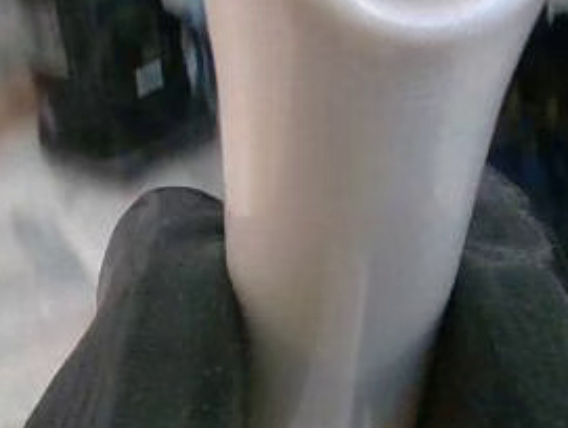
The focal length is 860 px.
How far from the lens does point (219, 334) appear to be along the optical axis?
71 millimetres

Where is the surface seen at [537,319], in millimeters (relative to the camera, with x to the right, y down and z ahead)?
(20, 8, 69)

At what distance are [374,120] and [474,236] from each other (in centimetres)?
2.4

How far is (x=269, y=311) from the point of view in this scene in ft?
0.240

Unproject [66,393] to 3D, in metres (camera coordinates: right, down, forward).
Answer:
(-0.017, 0.014, 0.067)

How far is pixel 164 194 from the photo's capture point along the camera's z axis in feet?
0.297

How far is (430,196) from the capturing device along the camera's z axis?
0.065 meters

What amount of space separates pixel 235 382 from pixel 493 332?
0.069 ft

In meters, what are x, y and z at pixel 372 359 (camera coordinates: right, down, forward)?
(0.008, 0.013, 0.075)

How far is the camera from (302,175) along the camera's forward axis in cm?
6.4

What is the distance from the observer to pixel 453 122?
2.44 inches

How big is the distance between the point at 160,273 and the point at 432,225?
0.080ft

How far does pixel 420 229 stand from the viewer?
0.067m

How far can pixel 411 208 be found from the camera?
6.5 centimetres

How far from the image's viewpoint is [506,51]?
61 mm
